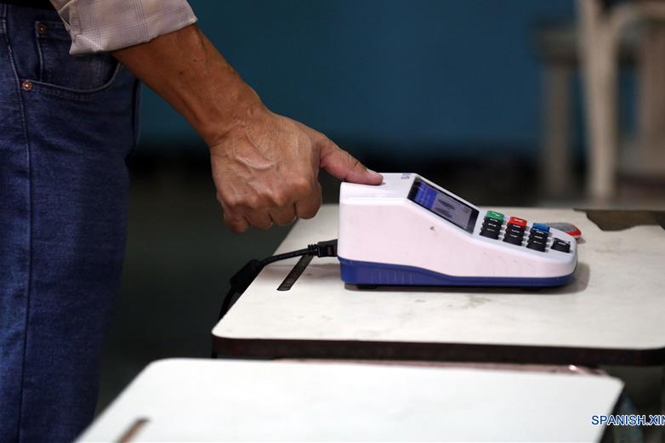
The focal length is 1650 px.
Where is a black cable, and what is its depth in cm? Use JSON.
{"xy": [258, 266], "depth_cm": 177.5}
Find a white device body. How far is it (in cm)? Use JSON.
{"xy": [436, 236], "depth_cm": 165.9}
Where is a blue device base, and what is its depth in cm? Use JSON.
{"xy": [431, 277], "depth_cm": 166.7}
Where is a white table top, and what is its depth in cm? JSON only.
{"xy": [485, 318], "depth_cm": 158.8}
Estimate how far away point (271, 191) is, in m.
1.744
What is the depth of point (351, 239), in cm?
166.6
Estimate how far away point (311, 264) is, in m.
1.788
